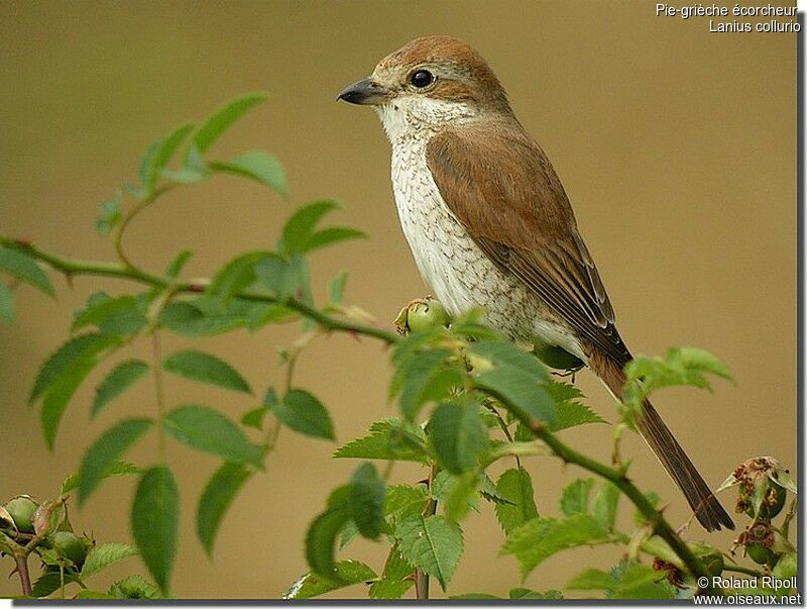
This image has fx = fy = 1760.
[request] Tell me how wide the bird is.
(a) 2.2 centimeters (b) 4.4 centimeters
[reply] (b)
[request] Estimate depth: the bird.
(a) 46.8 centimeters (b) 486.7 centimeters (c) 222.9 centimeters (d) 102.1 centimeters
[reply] (a)
